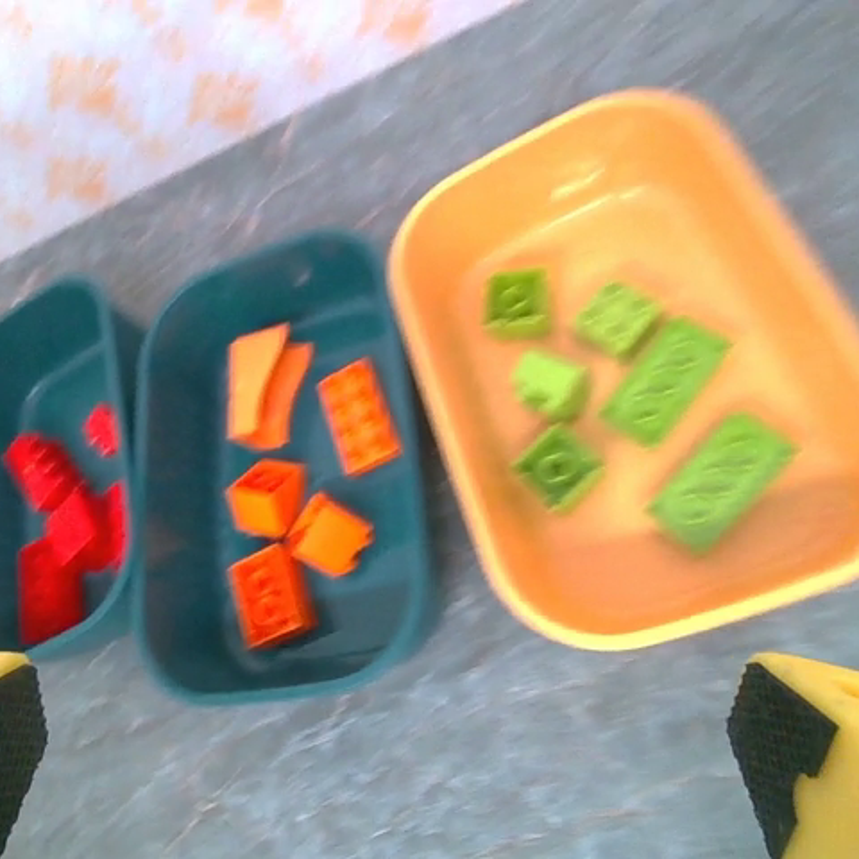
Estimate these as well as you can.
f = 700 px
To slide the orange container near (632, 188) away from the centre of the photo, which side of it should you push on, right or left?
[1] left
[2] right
[1]
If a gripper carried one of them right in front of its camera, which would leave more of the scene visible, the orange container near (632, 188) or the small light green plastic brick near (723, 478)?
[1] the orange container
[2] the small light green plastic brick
[2]
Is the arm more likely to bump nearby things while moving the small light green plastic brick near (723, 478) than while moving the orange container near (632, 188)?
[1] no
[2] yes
[1]
